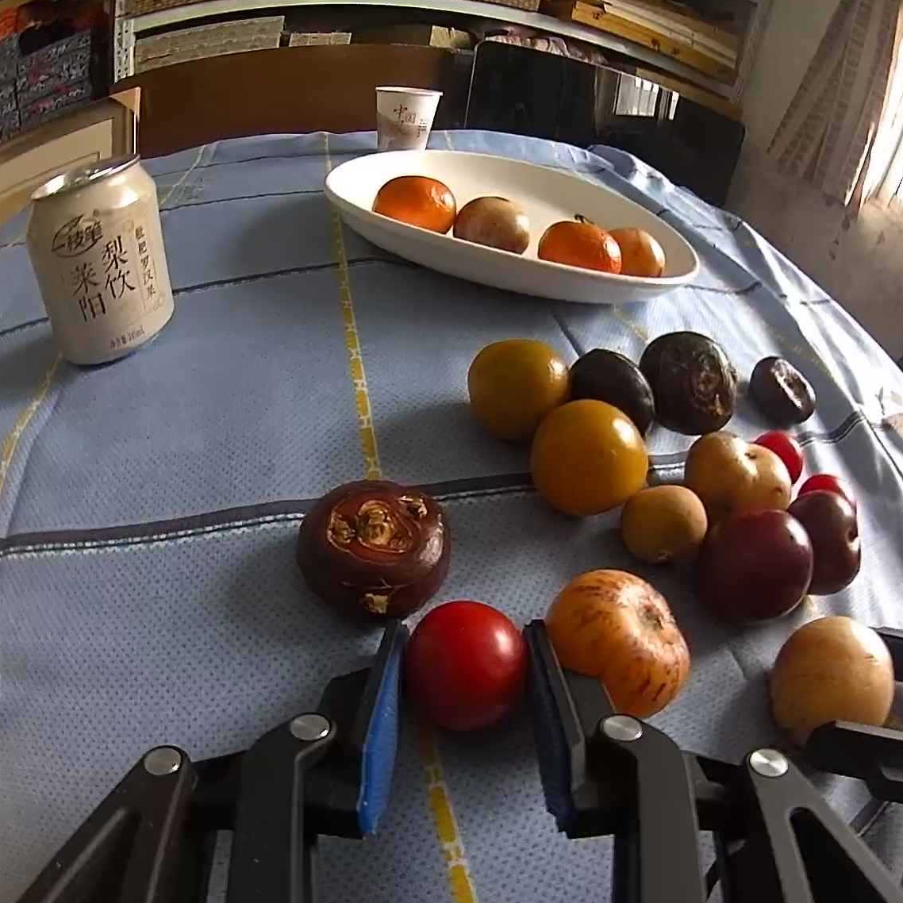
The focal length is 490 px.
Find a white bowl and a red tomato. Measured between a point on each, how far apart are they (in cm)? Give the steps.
White bowl: pixel (547, 193), depth ≈ 35.0 cm
Red tomato: pixel (463, 658), depth ≈ 10.2 cm
Offset in the image plane ≈ 31.9 cm
Depth offset = 35.0 − 10.2 = 24.8 cm
Total distance = √(offset in the image plane² + depth offset²) = √(31.9² + 24.8²) = 40.4 cm
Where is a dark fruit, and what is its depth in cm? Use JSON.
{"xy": [689, 372], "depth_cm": 16.1}
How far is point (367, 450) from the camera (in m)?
0.167
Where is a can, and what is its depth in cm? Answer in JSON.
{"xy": [94, 236], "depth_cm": 12.6}
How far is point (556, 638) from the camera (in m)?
0.112
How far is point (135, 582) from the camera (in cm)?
12.3
